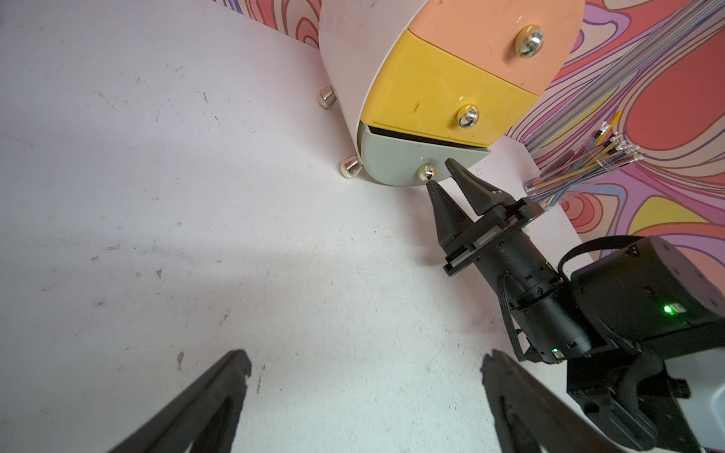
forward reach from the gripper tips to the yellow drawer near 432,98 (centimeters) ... 19.7
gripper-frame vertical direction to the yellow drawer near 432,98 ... up
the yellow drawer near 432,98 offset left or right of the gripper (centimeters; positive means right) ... +6.3
